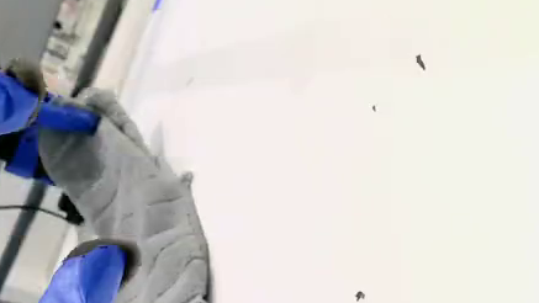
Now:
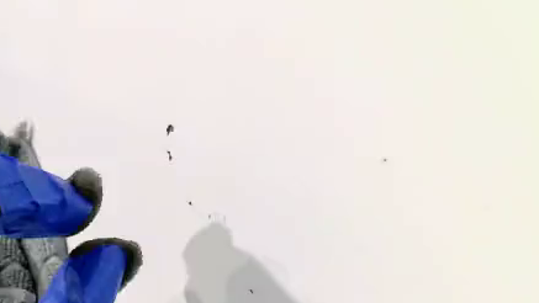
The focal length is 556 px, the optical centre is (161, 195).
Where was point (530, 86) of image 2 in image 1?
out of view
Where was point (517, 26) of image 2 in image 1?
out of view
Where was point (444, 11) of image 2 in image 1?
out of view
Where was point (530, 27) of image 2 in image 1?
out of view
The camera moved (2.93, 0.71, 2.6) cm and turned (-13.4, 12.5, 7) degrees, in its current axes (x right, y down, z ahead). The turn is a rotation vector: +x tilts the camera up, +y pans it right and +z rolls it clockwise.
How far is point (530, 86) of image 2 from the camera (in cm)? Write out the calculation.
Match in image 1: out of view, so can't triangulate
Depth by eye ≈ 10.8 cm
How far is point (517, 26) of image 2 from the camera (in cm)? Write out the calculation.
Match in image 1: out of view, so can't triangulate
Depth by eye ≈ 11.2 cm
